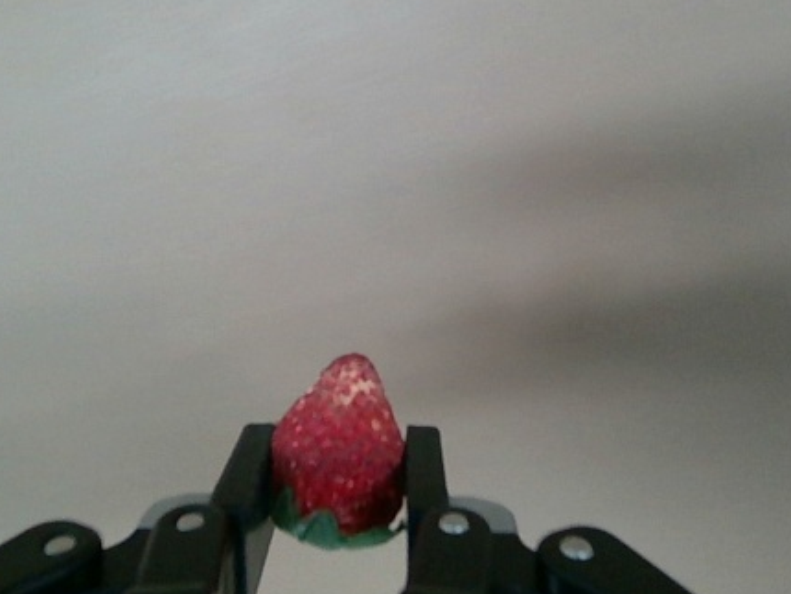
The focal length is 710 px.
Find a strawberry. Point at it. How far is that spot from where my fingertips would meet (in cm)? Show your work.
Where the fingertips would meet: at (343, 468), depth ≈ 16.4 cm
Strawberry: at (339, 436), depth ≈ 14.3 cm
Ahead = object depth - fingertip depth = 14.3 - 16.4 = -2.1 cm
Right of the fingertips ≈ 0.0 cm
Down from the fingertips ≈ -1.4 cm
Straight-line distance = √(ahead² + right² + down²) = √((-2.1)² + 0.0² + (-1.4)²) = 2.5 cm
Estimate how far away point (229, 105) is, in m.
0.278
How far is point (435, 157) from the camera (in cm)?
26.9
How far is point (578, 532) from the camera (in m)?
0.111
